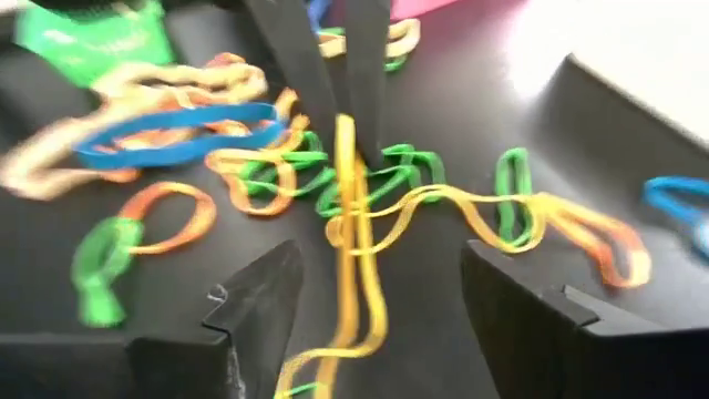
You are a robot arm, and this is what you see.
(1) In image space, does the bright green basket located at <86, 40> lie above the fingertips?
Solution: yes
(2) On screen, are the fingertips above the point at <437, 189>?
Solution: no
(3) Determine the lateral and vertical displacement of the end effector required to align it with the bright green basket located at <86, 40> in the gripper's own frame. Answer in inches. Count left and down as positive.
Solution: 9.8, -2.9
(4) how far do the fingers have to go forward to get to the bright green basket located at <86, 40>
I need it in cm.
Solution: 25.3
